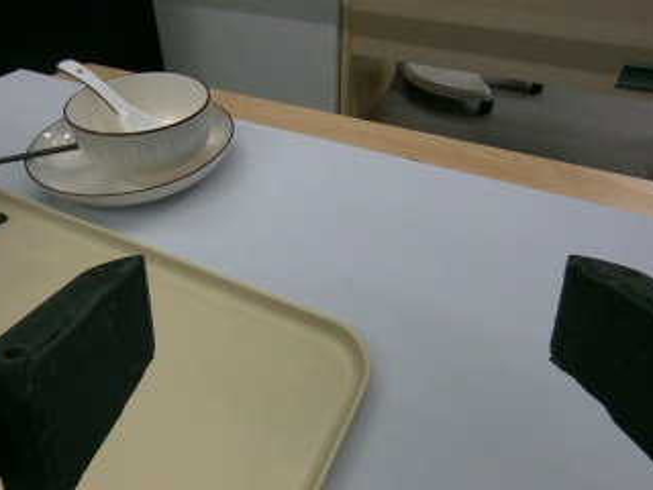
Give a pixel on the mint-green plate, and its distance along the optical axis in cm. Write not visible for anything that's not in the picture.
not visible

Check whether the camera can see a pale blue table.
yes

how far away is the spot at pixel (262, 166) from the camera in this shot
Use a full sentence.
The camera depth at the spot at pixel (262, 166) is 41.2 cm.

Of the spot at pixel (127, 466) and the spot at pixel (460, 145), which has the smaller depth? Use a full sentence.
Between the spot at pixel (460, 145) and the spot at pixel (127, 466), the nearer to the camera turns out to be the spot at pixel (127, 466).

